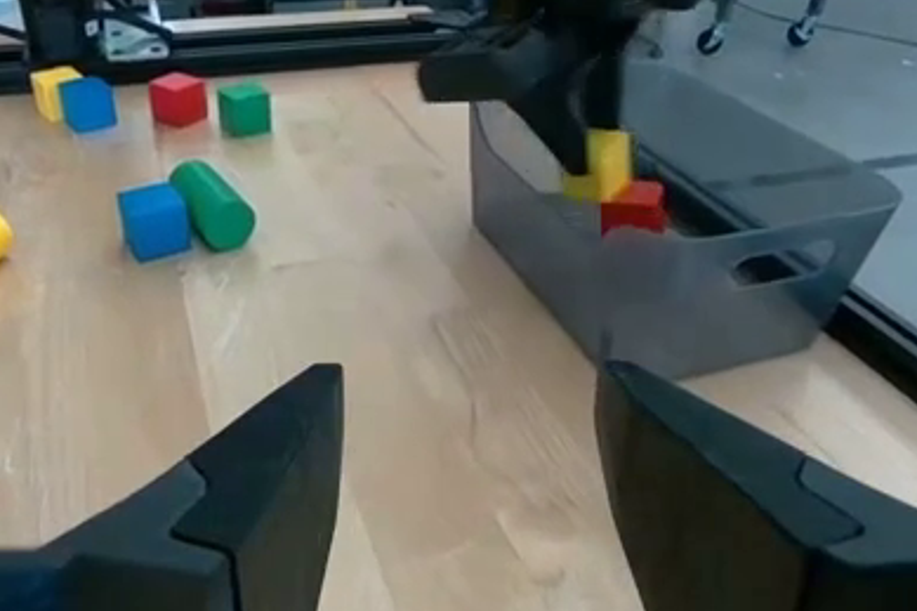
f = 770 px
If someone at the camera is told to take the rightmost of the two, which do they pick, the yellow cube at (599, 185) or the green cylinder at (222, 218)? The yellow cube
If a tool sweeps the green cylinder at (222, 218) leftward in the camera image, does the green cylinder at (222, 218) get closer to the yellow cube at (599, 185)? No
